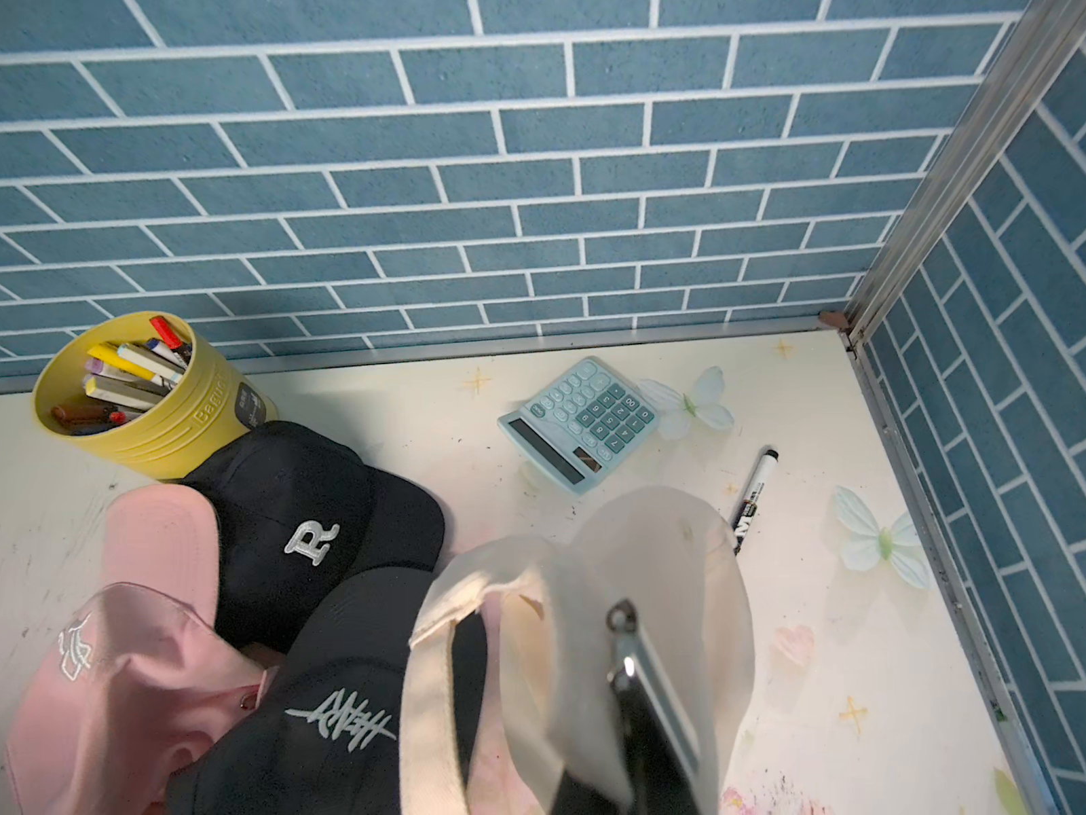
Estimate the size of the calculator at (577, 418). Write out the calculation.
True size ≈ 12.0 cm
Edge pixels: (548, 385), (618, 464)
Size in the image = √((618 - 548)² + (464 - 385)²) = 106 px
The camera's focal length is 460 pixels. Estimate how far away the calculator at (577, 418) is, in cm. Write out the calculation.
Distance = focal length · true size / size in the image = 460 · 12.0 / 106 = 52.1 cm
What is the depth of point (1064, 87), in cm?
36.8
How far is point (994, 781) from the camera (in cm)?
38.5
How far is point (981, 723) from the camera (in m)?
0.405
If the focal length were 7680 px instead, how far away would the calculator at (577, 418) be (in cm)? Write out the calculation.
Distance = focal length · true size / size in the image = 7680 · 12.0 / 106 = 869.4 cm
